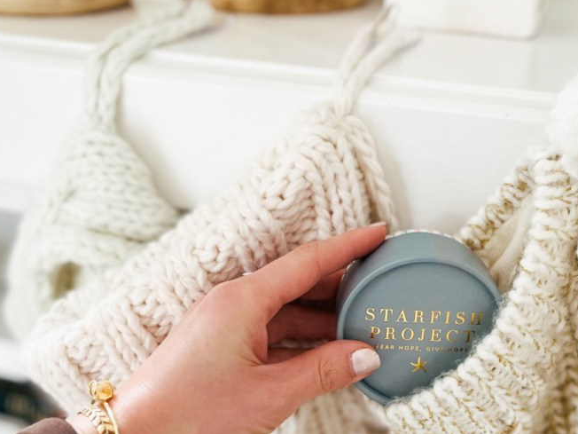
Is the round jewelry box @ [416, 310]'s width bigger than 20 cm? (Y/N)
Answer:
N
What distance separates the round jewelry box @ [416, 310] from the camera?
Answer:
around 46.3 cm
